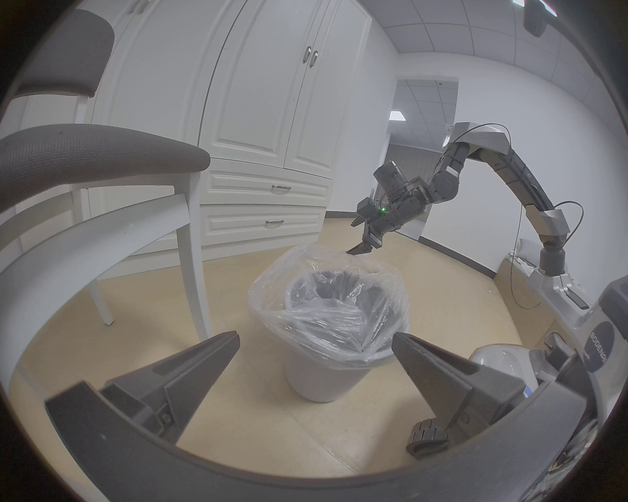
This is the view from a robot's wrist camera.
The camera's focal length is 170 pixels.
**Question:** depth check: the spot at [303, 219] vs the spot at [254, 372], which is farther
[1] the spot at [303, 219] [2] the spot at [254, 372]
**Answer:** [1] the spot at [303, 219]

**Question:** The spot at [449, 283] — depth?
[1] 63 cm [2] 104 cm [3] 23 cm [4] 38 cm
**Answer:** [2] 104 cm

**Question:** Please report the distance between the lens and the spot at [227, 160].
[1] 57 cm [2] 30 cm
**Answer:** [1] 57 cm

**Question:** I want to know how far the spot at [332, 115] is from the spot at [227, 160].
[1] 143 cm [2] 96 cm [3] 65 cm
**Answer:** [3] 65 cm

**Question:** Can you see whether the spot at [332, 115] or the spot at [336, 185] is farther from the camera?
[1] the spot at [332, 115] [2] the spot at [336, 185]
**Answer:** [2] the spot at [336, 185]

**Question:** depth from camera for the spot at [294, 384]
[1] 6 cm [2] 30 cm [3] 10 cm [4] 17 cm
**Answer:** [2] 30 cm

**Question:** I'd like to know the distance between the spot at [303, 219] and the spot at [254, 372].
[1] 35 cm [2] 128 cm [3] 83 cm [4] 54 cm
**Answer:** [3] 83 cm

